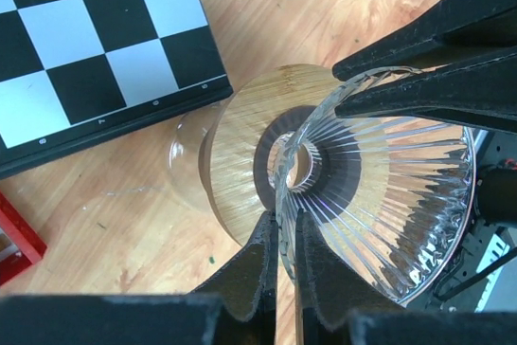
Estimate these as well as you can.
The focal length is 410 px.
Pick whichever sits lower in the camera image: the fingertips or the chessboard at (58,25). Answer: the fingertips
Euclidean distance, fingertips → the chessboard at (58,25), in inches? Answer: 7.8
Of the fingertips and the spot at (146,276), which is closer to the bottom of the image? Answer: the spot at (146,276)
